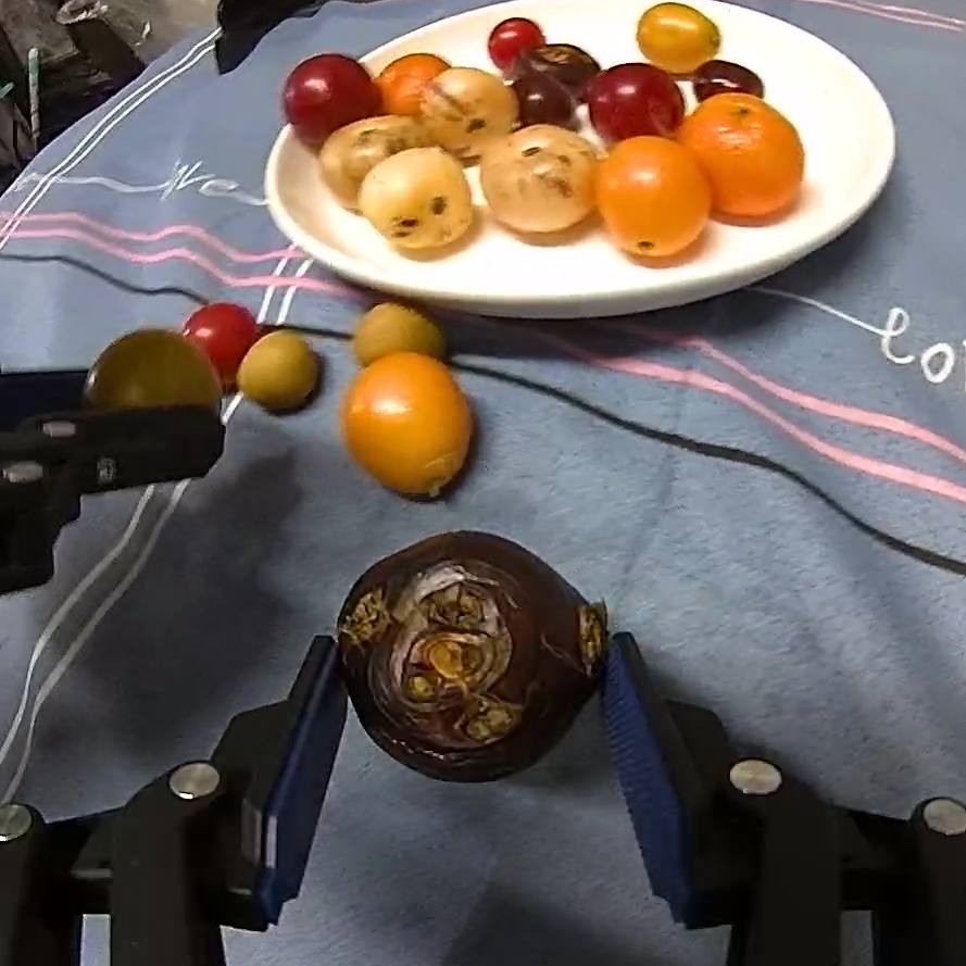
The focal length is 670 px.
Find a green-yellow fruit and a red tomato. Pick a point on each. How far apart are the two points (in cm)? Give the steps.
Green-yellow fruit: pixel (278, 373), depth ≈ 20.9 cm
Red tomato: pixel (224, 329), depth ≈ 22.0 cm
Difference across the image ≈ 3.1 cm
Depth difference = 22.0 - 20.9 = 1.1 cm
Distance = √(difference across the image² + depth difference²) = √(3.1² + 1.1²) = 3.3 cm
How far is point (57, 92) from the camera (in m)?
1.26
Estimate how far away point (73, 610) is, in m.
0.20
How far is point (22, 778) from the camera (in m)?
0.17
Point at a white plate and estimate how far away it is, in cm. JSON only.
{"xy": [845, 128], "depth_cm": 20.6}
